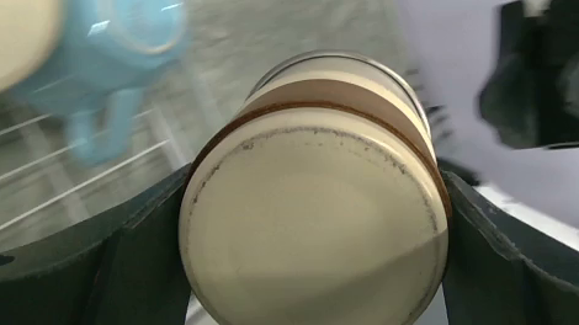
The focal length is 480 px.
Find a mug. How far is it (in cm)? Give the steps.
Location: (314, 213)
Edge pixels: (181, 206), (449, 206)
Size in pixels = 449 - 181 = 268 px
True size: about 6.2 cm
Depth = focal length * true size / size in pixels = 480 * 6.2 / 268 = 11.1 cm
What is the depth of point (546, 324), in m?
0.067
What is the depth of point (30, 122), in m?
0.346
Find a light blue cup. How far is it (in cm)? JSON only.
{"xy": [126, 22], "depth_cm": 24.9}
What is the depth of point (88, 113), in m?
0.299
